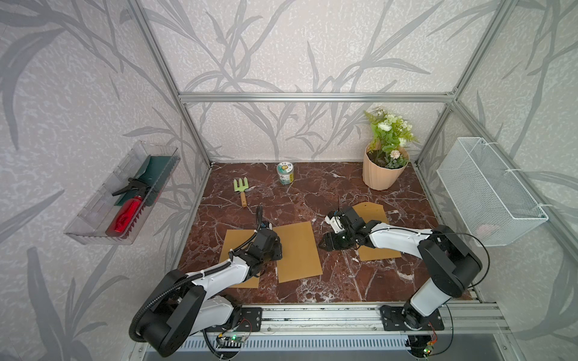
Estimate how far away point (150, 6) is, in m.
0.725
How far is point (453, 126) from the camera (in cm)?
100.4
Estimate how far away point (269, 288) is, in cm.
81.7
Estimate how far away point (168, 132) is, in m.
0.927
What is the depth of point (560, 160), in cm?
59.0
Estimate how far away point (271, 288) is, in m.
0.814
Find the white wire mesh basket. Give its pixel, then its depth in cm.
(500, 211), 62.2 cm
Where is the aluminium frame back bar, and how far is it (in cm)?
(449, 97), 95.3 cm
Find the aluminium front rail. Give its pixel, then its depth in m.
(461, 321), 0.755 m
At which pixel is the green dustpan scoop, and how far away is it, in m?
(156, 167), 0.763 m
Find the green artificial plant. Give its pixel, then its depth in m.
(392, 135), 0.928 m
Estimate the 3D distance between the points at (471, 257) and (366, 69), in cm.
75.4
